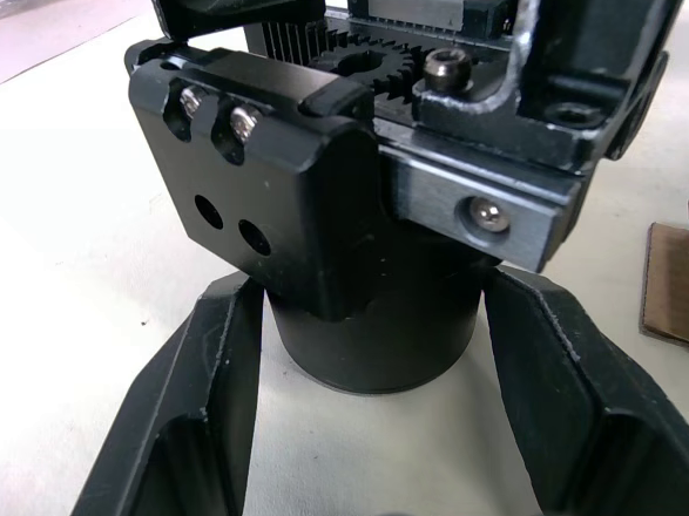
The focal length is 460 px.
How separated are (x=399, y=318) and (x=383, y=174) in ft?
0.093

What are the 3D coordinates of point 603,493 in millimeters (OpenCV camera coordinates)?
(35, 32, 63)

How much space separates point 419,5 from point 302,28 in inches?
0.83

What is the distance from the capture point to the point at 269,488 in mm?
90

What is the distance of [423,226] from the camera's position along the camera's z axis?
6.9 centimetres

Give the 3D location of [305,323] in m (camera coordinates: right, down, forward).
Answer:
(-0.008, 0.013, 0.091)

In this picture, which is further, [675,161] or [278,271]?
[675,161]

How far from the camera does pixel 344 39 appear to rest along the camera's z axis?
0.263ft

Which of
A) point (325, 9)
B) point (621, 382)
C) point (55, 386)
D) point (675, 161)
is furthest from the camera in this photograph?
point (675, 161)

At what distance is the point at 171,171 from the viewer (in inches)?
2.90

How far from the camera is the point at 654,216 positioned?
5.52 inches

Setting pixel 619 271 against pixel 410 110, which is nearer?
pixel 410 110

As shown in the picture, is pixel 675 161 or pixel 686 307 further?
pixel 675 161

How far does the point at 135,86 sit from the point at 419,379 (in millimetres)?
80

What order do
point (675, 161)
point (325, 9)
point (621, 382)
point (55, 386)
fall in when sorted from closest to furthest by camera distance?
point (621, 382) → point (325, 9) → point (55, 386) → point (675, 161)

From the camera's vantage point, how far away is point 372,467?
0.303ft

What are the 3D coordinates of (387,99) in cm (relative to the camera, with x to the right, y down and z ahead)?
(0.7, -2.4, 6.9)

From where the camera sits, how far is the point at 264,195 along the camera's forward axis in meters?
0.060

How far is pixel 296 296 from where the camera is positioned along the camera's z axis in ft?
0.231

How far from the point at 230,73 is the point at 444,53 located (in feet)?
0.097

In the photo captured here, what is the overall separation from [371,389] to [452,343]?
0.82 inches

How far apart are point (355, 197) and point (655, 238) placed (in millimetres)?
113

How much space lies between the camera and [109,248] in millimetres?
144
